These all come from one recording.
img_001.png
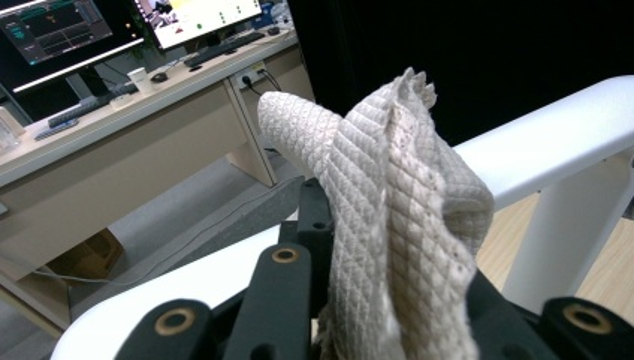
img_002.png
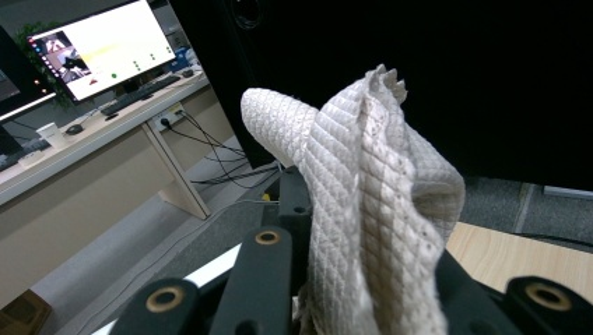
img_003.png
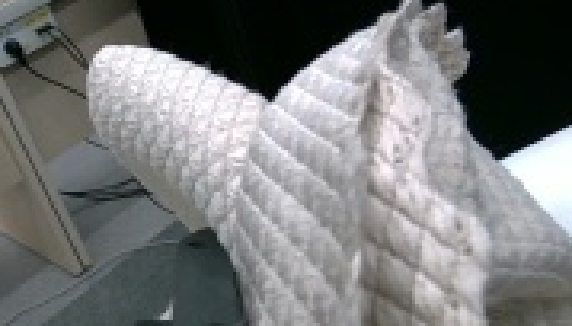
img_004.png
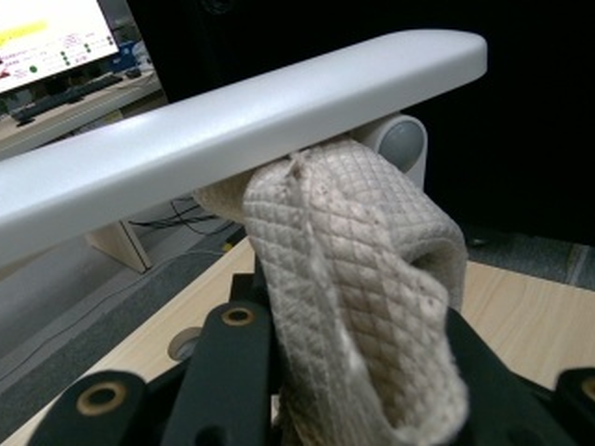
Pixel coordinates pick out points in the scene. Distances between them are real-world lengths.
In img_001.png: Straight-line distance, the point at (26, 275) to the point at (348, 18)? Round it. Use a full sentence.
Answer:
A string stretched from the point at (26, 275) to the point at (348, 18) would measure 1.7m.
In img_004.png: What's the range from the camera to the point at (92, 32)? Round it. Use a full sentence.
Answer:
Judging by eye, the point at (92, 32) is 1.7m from the camera.
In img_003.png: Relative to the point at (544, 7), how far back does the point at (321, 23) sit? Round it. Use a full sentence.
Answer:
The distance from the camera to the point at (321, 23) exceeds that to the point at (544, 7) by 0.3m.
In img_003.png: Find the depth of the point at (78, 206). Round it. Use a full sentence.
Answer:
The image puts the point at (78, 206) at a depth of 2.2m.
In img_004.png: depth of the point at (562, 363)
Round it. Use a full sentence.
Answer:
The camera sees the point at (562, 363) at a depth of 0.3m.
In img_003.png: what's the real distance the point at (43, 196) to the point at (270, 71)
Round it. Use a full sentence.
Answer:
From the point at (43, 196) to the point at (270, 71) it is 0.7m.
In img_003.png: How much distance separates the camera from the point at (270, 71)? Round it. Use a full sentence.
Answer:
In camera coordinates, the point at (270, 71) has a depth of 1.6m.
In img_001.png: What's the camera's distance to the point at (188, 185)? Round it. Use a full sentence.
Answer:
The point at (188, 185) is at a depth of 2.3m.
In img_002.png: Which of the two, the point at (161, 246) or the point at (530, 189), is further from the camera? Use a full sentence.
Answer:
Between the point at (161, 246) and the point at (530, 189), the one lying at greater depth is the point at (161, 246).
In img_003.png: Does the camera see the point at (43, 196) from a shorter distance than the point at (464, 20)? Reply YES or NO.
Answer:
NO.
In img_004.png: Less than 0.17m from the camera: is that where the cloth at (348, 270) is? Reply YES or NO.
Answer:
YES.
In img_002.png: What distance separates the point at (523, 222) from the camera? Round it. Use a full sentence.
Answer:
Judging by eye, the point at (523, 222) is 1.1m from the camera.
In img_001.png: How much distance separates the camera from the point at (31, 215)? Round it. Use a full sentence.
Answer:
The depth of the point at (31, 215) is 1.3m.
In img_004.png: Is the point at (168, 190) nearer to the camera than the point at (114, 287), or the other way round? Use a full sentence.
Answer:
Of the point at (114, 287) and the point at (168, 190), the lower depth value goes to the point at (168, 190).
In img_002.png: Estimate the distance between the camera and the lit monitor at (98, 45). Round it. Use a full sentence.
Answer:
The lit monitor at (98, 45) has a depth from the camera of 1.6m.
